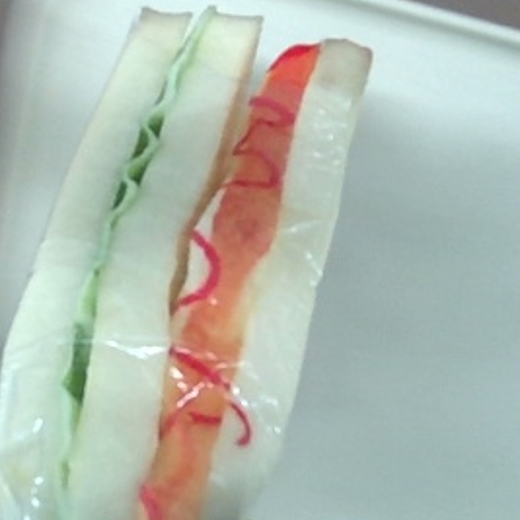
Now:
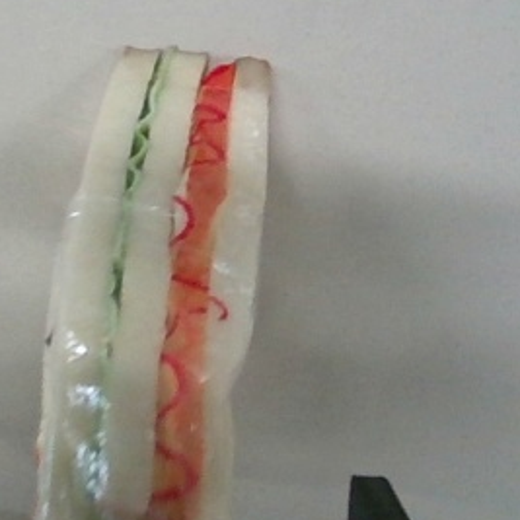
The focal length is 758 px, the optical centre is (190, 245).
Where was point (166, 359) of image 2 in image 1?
moved
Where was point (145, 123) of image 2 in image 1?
moved
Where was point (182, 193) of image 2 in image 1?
moved
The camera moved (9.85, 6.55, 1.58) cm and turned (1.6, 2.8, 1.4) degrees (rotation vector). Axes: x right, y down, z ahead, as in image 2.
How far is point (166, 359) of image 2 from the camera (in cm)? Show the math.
Same point in image 1: it moved, so can't triangulate
Depth ≈ 18.5 cm
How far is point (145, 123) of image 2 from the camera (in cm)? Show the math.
Same point in image 1: it moved, so can't triangulate
Depth ≈ 21.2 cm
